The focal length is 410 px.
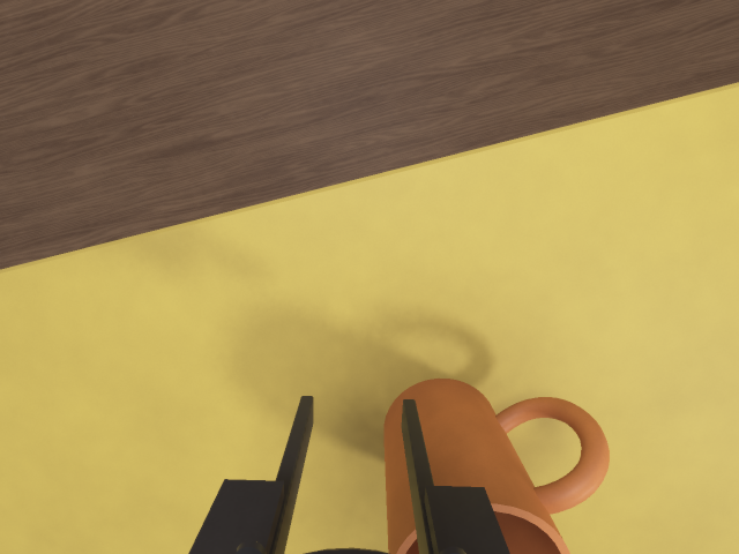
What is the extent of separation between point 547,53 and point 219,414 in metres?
1.04

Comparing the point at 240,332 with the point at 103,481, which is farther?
the point at 103,481

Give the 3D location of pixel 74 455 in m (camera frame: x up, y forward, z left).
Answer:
(-0.106, 0.241, 0.175)

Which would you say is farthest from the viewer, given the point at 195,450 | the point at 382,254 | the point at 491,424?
the point at 195,450

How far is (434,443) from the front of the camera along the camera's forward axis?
0.570 feet

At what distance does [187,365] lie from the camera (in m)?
0.23

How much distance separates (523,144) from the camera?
0.658ft

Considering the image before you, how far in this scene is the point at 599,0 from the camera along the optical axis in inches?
35.75

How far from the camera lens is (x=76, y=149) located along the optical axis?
3.248ft

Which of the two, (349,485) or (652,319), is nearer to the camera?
(652,319)

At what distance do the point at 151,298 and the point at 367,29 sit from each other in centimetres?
91.9

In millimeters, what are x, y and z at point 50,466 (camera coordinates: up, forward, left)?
(-114, 243, 191)

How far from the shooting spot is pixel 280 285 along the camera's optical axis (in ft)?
0.71

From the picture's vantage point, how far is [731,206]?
206mm

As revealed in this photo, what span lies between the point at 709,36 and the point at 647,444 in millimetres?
1122

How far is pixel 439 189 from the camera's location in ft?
0.67

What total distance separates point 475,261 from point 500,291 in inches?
0.86
